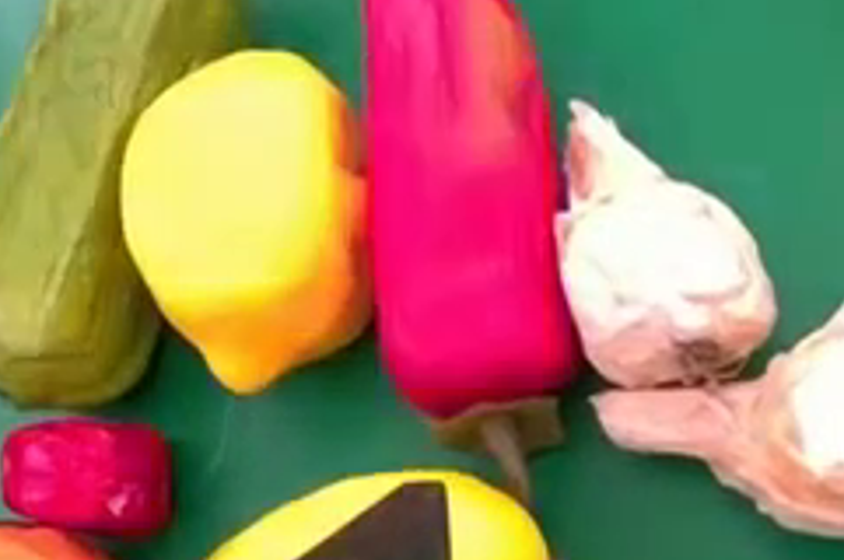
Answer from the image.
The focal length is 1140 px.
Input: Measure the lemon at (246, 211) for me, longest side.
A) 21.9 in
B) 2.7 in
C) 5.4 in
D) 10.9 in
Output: B
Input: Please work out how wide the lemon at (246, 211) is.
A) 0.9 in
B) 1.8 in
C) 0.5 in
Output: B
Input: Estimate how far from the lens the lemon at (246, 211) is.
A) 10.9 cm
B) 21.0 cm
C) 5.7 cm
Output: B
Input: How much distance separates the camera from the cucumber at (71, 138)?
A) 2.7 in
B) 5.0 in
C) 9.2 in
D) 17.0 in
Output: C
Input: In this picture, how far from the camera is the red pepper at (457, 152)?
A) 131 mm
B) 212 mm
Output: B
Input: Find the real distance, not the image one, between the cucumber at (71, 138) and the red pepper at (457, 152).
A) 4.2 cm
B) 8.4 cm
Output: B
